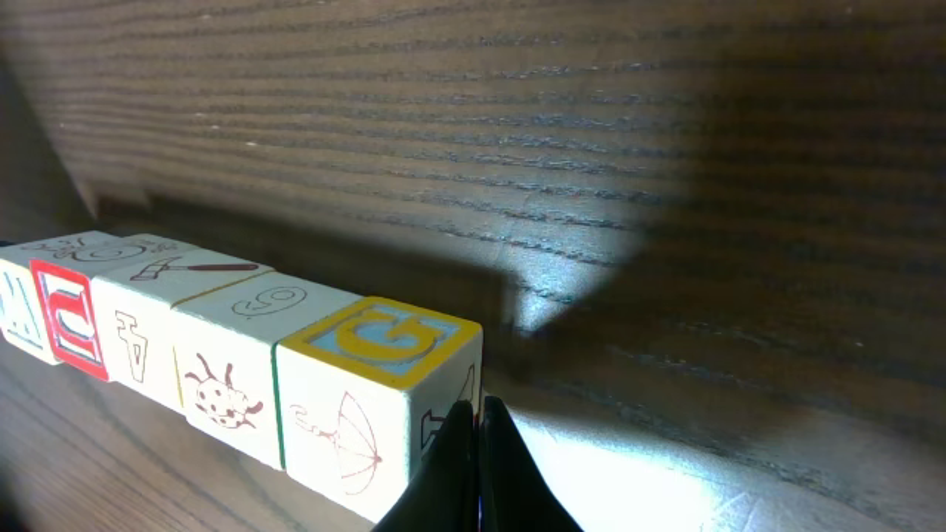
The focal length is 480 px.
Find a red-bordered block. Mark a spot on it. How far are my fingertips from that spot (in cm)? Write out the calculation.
Where the fingertips would meet: pixel (467, 440), depth ≈ 9.5 cm
Red-bordered block: pixel (64, 293), depth ≈ 11.9 cm
Ahead = object depth − fingertip depth = 11.9 − 9.5 = 2.4 cm
Right of the fingertips ≈ -10.1 cm
Down from the fingertips ≈ -2.7 cm
Total distance = √(ahead² + right² + down²) = √(2.4² + (-10.1)² + (-2.7)²) = 10.7 cm
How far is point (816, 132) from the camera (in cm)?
6.7
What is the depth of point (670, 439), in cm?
8.9
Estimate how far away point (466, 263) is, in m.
0.099
